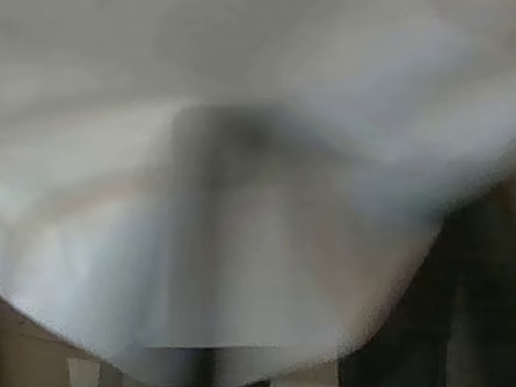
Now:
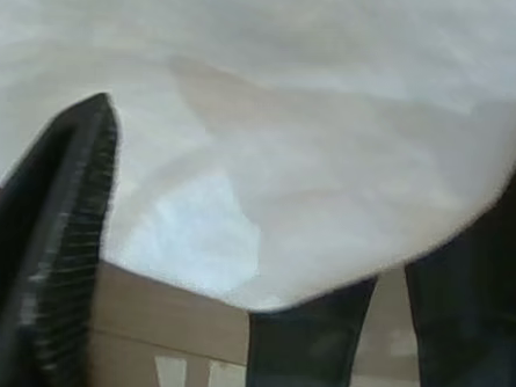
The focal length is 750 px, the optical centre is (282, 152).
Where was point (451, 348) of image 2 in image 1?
[370, 355]
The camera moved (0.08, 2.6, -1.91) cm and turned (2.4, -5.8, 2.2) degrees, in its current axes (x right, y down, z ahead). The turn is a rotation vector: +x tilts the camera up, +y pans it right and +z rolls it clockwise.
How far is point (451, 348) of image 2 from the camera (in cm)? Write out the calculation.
In image 1: (370, 355)
Lens distortion: small
Corrected for the turn = (370, 355) rotated by (-2.4, 5.8, -2.2) degrees = (458, 388)
Shift in y = 388 - 348 = 40 px
Pixels from centre = 388 - 152 = 236 px
Depth = (focal length * move down - pixels from centre * move ahead) / shift = (750 * 2.6 - 236 * (-1.91)) / 40 = (1950 - (-450.76)) / 40 = 2400.76 / 40 = 60.0 cm
